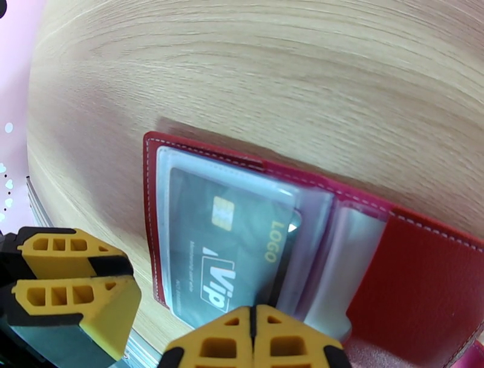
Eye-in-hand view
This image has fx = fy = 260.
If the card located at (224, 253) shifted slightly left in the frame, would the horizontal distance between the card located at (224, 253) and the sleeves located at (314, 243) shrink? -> No.
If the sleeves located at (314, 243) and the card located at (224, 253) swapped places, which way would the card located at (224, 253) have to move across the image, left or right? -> Right.
